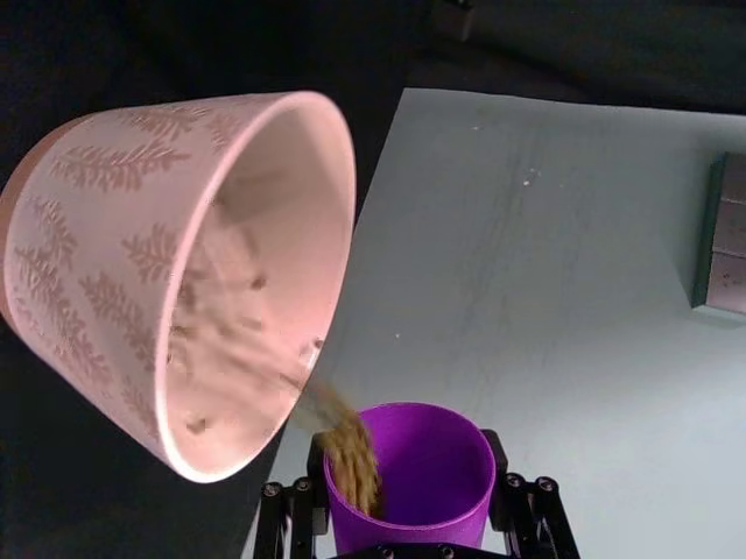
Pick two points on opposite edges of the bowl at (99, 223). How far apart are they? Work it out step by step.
True size: about 10.4 cm
Opposite edges: (177, 104), (177, 472)
Size in the image = 472 - 104 = 368 px
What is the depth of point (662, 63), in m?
0.717
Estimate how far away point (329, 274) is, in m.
0.221
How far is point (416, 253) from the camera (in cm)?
79.2
